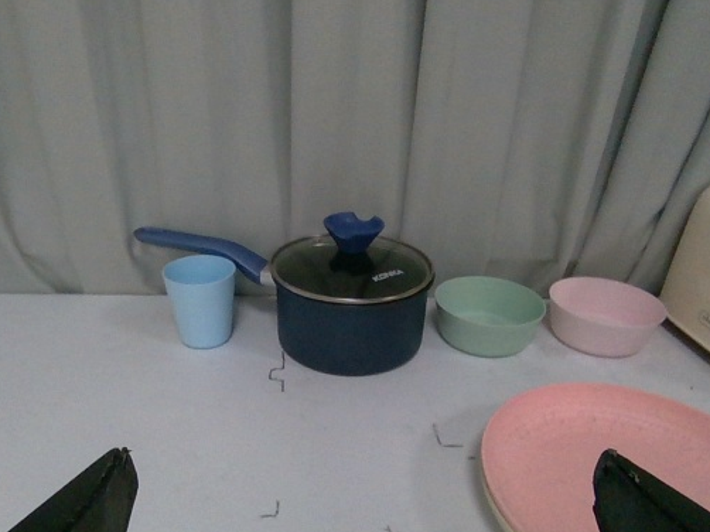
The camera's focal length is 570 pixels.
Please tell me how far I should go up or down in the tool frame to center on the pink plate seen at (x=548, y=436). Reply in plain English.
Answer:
It's 9.7 inches down in the gripper's frame.
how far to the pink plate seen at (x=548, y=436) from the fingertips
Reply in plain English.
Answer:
Around 17.1 inches to the pink plate.
